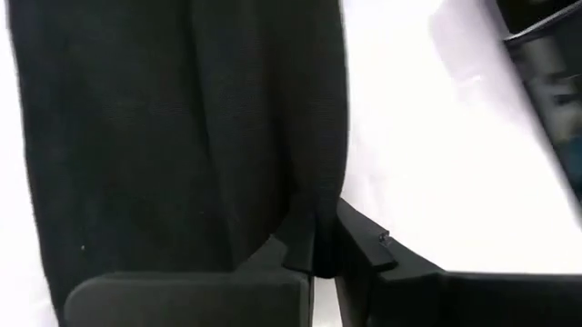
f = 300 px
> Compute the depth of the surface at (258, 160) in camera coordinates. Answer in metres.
About 0.112 metres.
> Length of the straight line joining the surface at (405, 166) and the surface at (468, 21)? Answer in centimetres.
About 8.0 centimetres.
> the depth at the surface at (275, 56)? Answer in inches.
About 4.3 inches.
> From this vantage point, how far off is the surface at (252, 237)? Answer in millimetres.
About 113 millimetres.
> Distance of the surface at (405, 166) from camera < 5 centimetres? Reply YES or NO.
NO.
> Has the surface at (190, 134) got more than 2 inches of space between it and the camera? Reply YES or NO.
YES.
